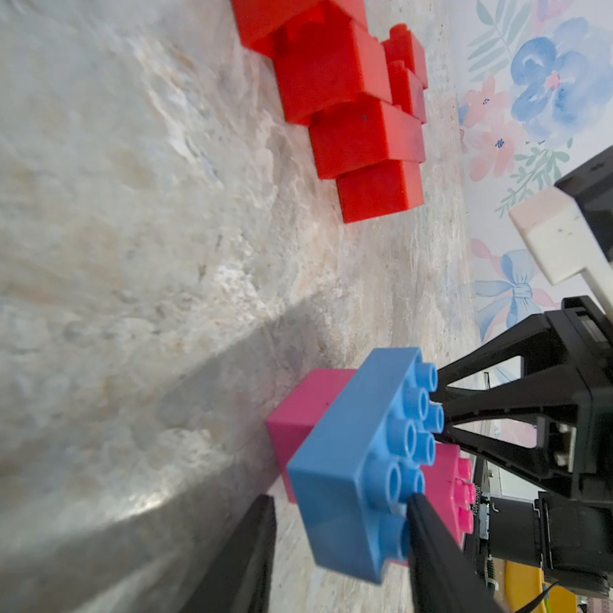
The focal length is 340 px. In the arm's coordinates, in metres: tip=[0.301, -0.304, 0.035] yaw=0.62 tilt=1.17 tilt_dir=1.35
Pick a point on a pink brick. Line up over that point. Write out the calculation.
Pink brick: at (309, 408)
Spot straight below the gripper: (274, 493)
Error right in the picture ≈ 0.002 m
Error up in the picture ≈ 0.024 m
Picture right, in the arm's axes = (cos(yaw), sin(yaw)) = (cos(0.62), sin(0.62)) = (0.814, 0.581)
Picture up, in the arm's axes = (-sin(yaw), cos(yaw)) = (-0.581, 0.814)
Move = error right · picture right + error up · picture up = 0.002 · (0.814, 0.581) + 0.024 · (-0.581, 0.814) = (-0.012, 0.021) m
Goal = tip + move = (0.301, -0.304) + (-0.012, 0.021) = (0.289, -0.283) m
Length of the move = √((-0.012)² + 0.021²) = 0.024 m
Lined up before the move (within 0.02 m)? 0.024 ≥ 0.02, so no
